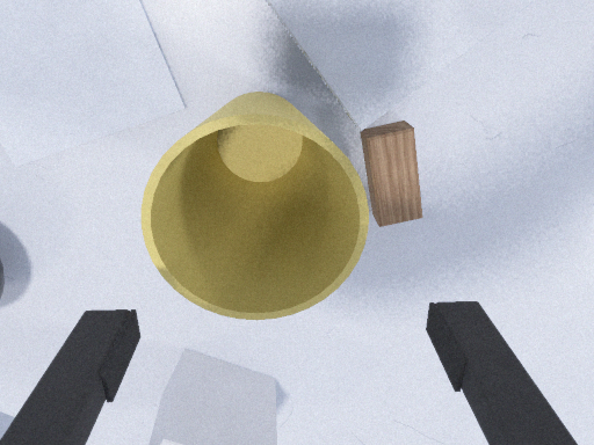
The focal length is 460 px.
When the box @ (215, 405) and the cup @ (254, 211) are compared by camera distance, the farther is the box.
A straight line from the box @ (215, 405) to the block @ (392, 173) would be 17 cm long.
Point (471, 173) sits 26 cm from the camera.
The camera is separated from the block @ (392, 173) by 24 cm.
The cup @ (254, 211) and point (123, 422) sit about 21 cm from each other.
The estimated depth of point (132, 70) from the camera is 22 cm.
